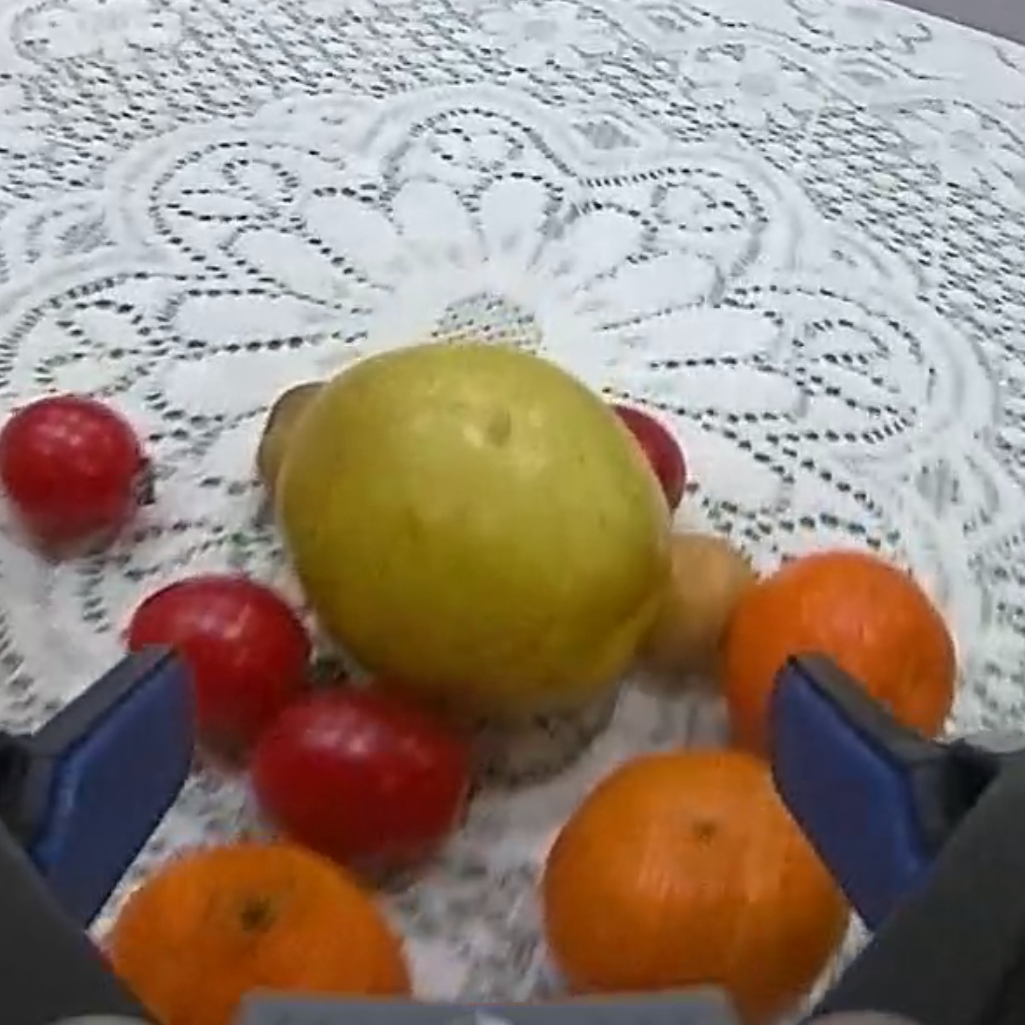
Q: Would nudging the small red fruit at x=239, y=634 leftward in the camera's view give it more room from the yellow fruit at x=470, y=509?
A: yes
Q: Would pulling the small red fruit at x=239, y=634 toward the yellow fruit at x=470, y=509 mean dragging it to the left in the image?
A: no
